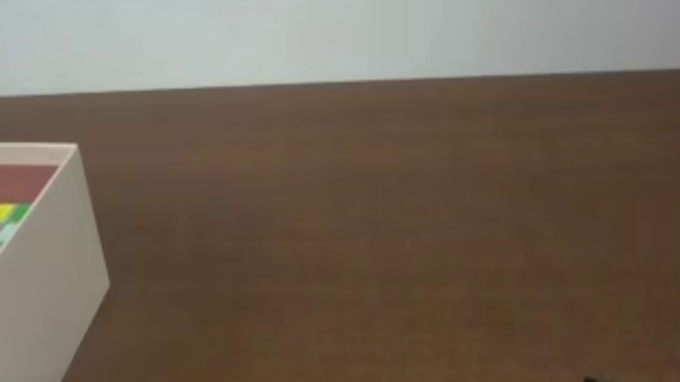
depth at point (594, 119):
22 inches
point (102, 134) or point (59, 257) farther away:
point (102, 134)
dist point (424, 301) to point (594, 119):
10 inches
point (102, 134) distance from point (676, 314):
16 inches
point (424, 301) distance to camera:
15 inches
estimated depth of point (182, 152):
20 inches
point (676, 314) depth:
15 inches
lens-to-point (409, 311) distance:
15 inches
